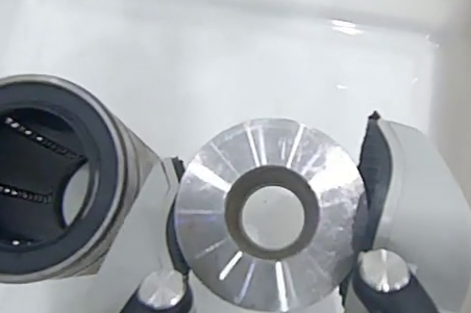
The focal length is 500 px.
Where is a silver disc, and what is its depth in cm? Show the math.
Pixel: (269, 230)
Endpoints: (249, 309), (282, 118)
Size in pixels = √((282 - 249)² + (309 - 118)²) = 194 px
Actual size ≈ 4.2 cm
Depth = focal length × actual size / size in pixels = 500 × 4.2 / 194 = 10.8 cm
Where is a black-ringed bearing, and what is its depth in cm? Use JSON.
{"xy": [19, 178], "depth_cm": 14.5}
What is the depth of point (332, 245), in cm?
10.6
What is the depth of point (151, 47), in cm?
20.1
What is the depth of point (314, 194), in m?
0.11
